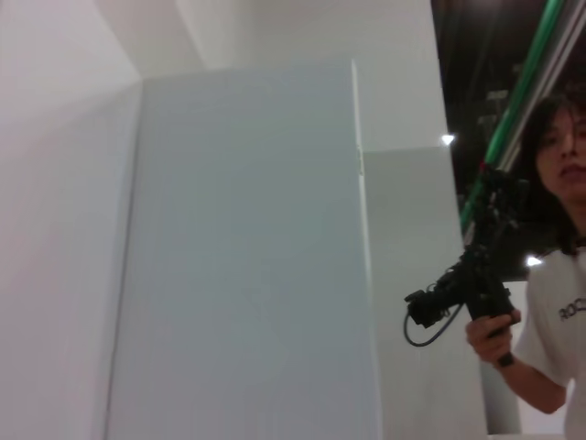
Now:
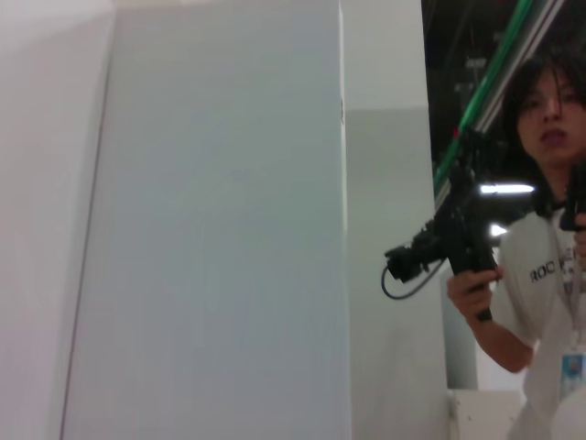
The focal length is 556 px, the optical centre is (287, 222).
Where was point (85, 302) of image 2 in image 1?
[117, 359]
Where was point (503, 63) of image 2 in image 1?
[524, 95]
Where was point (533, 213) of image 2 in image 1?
[558, 250]
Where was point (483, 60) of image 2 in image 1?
[505, 92]
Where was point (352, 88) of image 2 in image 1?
[372, 131]
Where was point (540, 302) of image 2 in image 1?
[572, 340]
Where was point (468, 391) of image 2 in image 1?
[509, 435]
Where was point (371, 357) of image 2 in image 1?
[406, 401]
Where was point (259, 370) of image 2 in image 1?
[287, 423]
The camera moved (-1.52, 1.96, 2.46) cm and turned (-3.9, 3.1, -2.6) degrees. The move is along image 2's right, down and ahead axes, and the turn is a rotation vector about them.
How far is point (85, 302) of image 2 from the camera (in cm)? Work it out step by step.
Match in image 1: (117, 359)
Lens distortion: small
With the camera's turn undone = (117, 359) rotated by (3.9, -3.1, 2.6) degrees = (81, 313)
Parallax in y = 313 − 302 = 11 px
Pixels from centre = 313 − 222 = 91 px
Depth = (focal length × move down − pixels from centre × move ahead) / parallax = (556 × 1.96 − 91 × 2.46) / 11 = (1089.76 − 223.86) / 11 = 865.9 / 11 = 78.7 cm
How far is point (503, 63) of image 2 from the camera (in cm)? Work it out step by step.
Match in image 1: (524, 95)
Lens distortion: small
With the camera's turn undone = (524, 95) rotated by (3.9, -3.1, 2.6) degrees = (499, 68)
Parallax in y = 68 − 63 = 5 px, too small to triangulate
Estimated depth ≈ 345.8 cm
